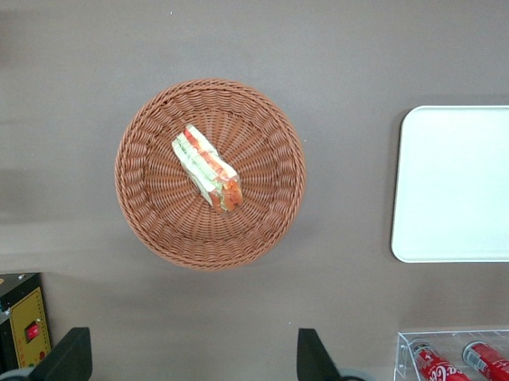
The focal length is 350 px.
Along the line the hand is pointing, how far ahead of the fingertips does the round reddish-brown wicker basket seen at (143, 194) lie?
Something like 42.5 cm.
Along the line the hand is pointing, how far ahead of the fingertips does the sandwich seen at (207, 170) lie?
Something like 33.2 cm.
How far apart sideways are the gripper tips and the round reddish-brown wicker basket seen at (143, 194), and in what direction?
It's 11.7 cm left.
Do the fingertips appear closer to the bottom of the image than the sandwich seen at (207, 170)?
Yes.
